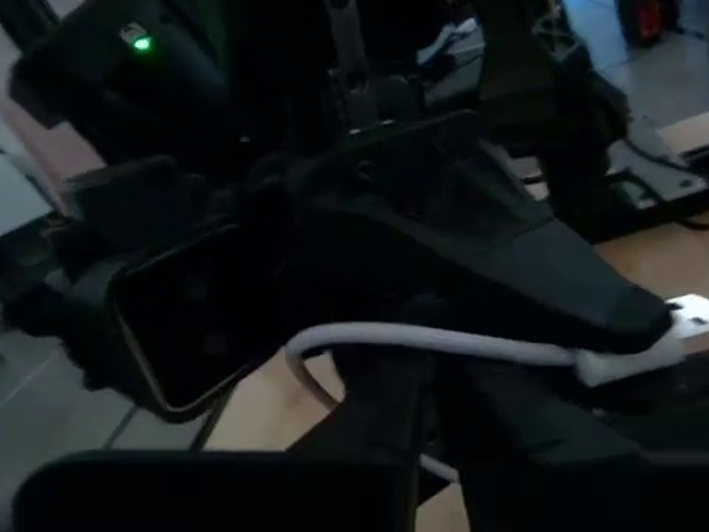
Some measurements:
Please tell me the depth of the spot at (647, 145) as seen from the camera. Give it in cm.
40.9 cm

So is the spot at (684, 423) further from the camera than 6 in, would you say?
yes

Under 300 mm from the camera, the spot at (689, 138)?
no

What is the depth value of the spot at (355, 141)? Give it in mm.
122 mm

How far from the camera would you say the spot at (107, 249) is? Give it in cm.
13.1 cm

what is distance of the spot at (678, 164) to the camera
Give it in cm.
37.2 cm

